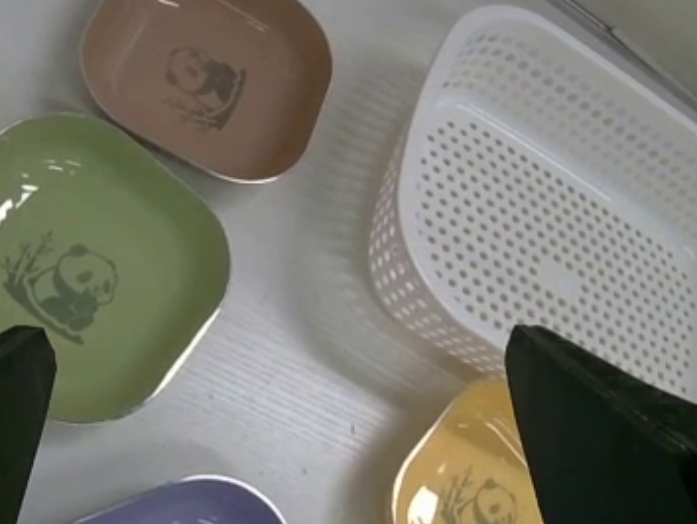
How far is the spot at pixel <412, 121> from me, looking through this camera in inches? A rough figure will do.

17

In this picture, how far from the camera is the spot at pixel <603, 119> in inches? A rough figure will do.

22

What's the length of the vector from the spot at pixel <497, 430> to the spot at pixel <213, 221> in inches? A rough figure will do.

9

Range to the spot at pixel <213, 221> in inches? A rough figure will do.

16

